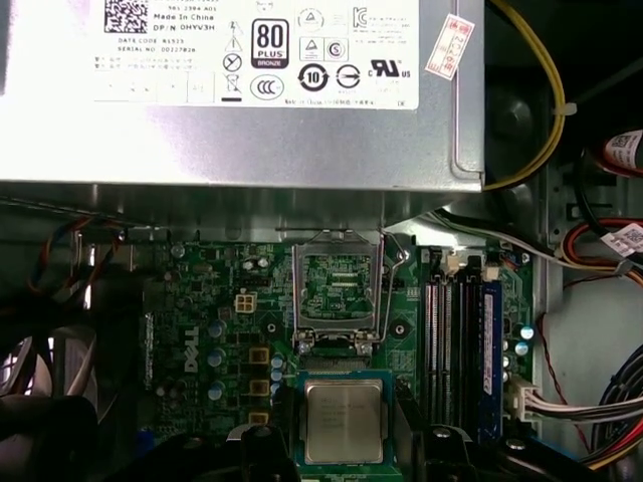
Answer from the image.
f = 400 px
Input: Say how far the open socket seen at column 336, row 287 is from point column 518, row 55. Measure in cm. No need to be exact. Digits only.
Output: 17
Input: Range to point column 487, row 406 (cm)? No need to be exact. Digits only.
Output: 21
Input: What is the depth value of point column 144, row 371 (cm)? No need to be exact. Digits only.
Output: 23
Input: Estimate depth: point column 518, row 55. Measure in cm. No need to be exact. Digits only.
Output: 22
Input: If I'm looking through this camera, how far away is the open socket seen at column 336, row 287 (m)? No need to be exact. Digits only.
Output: 0.23
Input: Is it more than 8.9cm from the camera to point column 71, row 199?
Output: yep
